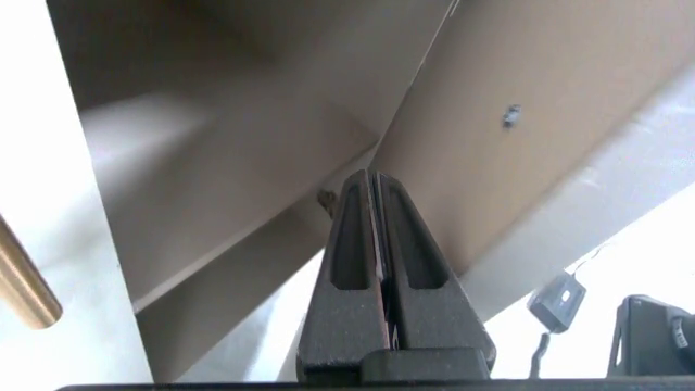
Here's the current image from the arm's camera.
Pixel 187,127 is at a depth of 42 centimetres.
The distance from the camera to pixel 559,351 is 88 centimetres.
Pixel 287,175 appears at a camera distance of 43 centimetres.
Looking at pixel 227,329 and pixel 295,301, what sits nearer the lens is pixel 227,329.
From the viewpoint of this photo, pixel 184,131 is 42 centimetres away.
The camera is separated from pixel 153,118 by 42 centimetres.
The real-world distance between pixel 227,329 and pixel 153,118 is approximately 34 centimetres.
